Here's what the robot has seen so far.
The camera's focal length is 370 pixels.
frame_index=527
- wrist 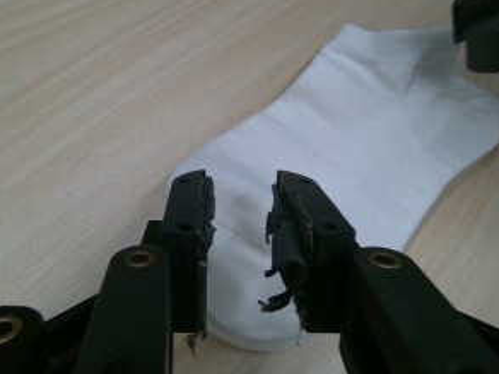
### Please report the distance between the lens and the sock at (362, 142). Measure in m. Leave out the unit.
0.179

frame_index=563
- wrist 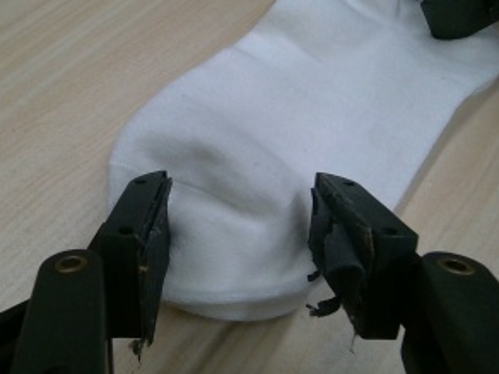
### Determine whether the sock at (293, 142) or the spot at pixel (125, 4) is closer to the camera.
sock at (293, 142)

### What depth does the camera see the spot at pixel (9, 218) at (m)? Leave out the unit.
0.104

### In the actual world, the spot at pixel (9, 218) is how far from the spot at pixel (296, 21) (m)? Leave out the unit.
0.129

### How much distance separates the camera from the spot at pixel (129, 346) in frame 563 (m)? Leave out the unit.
0.095

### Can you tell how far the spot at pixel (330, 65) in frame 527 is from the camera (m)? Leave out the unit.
0.199

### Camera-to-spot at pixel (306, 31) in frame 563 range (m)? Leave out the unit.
0.152

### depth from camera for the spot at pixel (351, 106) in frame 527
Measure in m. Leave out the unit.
0.187

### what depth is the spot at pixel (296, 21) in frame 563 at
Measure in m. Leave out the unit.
0.153

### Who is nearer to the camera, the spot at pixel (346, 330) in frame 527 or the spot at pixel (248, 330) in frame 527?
spot at pixel (346, 330) in frame 527

